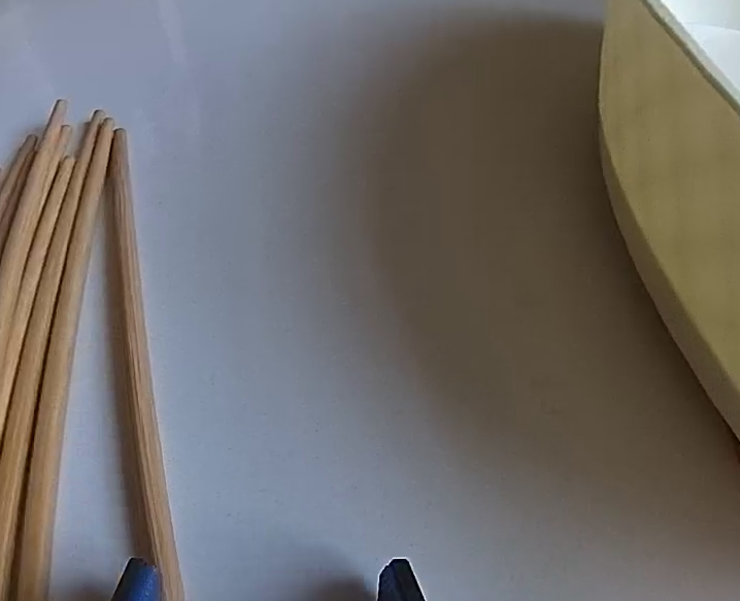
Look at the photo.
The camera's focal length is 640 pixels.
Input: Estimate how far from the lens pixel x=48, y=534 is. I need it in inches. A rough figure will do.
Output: 5
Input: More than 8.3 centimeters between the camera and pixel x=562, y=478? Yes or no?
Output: Yes.
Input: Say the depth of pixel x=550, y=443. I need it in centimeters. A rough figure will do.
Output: 15
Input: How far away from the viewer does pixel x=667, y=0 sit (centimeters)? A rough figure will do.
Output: 23
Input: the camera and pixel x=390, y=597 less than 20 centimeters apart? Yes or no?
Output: Yes.
